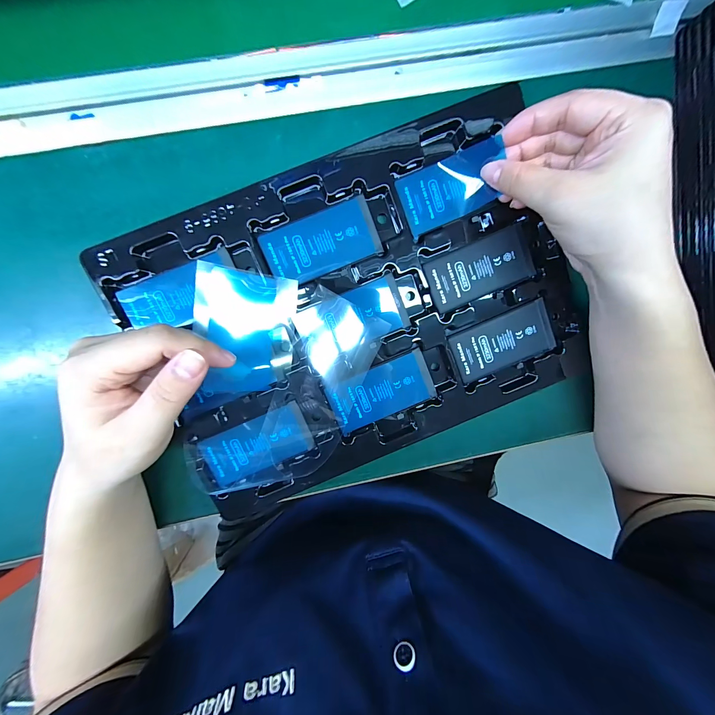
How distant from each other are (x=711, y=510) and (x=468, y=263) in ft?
0.81

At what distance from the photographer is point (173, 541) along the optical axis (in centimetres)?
74.9

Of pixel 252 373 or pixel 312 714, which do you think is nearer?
pixel 312 714

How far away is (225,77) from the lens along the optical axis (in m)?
0.22

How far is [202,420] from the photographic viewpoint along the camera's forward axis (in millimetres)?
237

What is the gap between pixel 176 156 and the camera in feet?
0.71

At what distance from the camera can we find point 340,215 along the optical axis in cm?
22.5

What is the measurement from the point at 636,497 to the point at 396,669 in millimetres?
255

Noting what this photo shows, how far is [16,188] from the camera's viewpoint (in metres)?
0.21

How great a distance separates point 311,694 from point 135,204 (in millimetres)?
322

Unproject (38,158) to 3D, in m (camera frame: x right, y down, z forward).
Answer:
(-0.219, -0.137, 0.207)

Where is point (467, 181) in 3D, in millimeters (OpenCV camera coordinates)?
(87, -139, 238)

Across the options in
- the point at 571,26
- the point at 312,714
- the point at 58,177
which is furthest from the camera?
the point at 571,26

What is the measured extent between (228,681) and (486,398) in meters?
0.24

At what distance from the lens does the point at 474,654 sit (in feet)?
0.51

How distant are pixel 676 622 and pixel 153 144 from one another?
1.401 ft

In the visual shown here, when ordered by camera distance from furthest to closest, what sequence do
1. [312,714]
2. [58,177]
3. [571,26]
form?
[571,26] > [58,177] > [312,714]

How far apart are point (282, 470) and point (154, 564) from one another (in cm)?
12.9

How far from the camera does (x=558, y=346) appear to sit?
251 millimetres

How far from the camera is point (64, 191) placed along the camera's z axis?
0.699 feet

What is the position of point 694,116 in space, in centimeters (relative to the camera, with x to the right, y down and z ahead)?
(26.7, -19.0, 23.8)

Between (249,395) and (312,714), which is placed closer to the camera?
(312,714)
